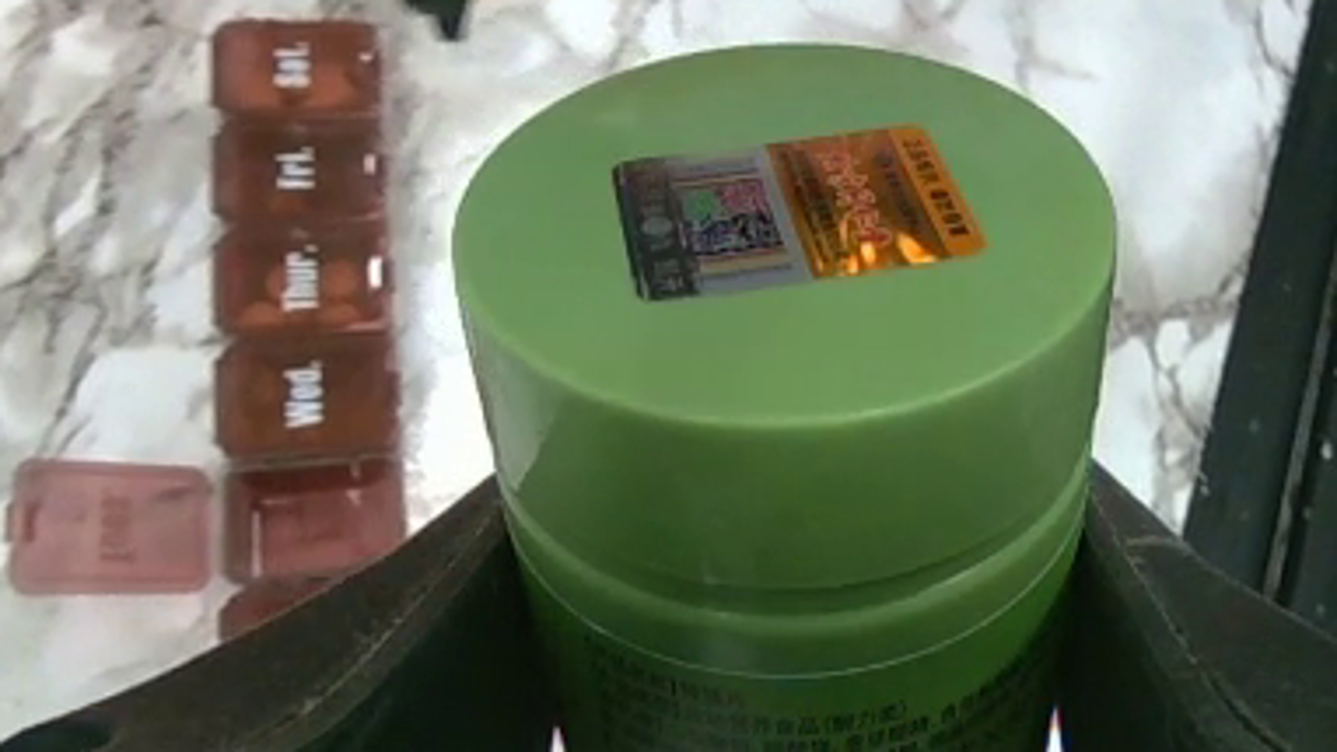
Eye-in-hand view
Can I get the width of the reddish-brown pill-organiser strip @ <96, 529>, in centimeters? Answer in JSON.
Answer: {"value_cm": 2.6}
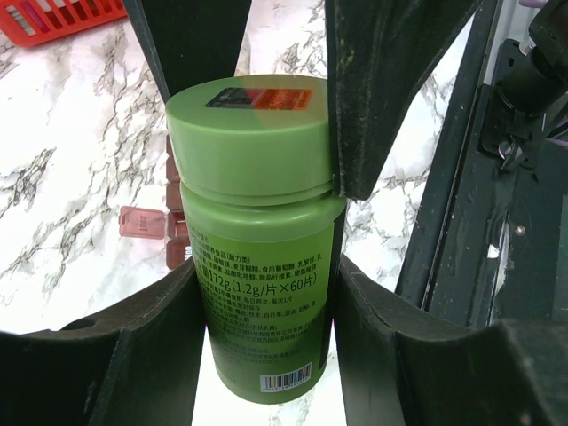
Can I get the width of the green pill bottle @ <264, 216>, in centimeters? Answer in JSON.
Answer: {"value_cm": 4.4}
